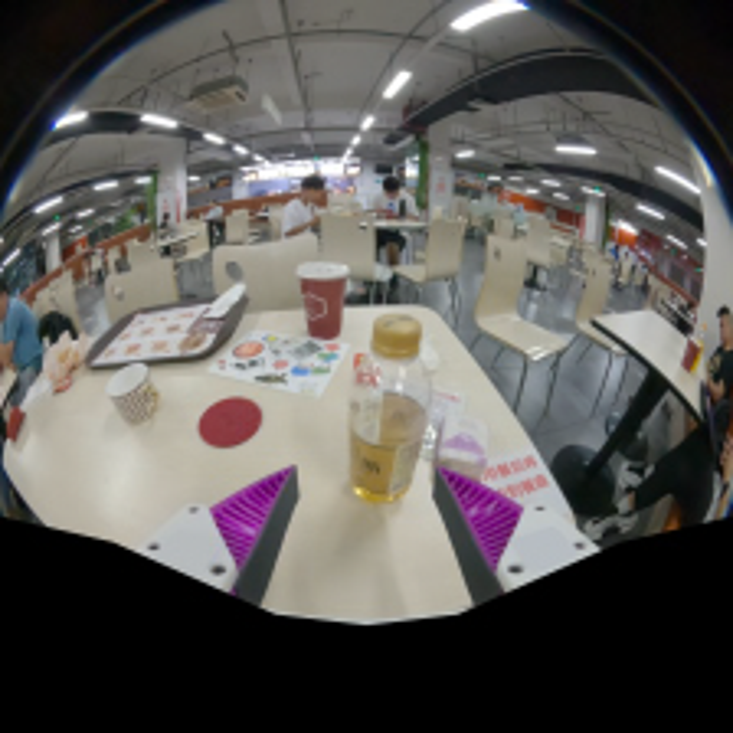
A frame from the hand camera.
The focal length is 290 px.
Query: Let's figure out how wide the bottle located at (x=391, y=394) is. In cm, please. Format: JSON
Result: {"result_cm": 5.0}
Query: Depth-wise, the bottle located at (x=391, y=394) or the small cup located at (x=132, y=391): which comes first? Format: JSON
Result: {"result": "bottle"}
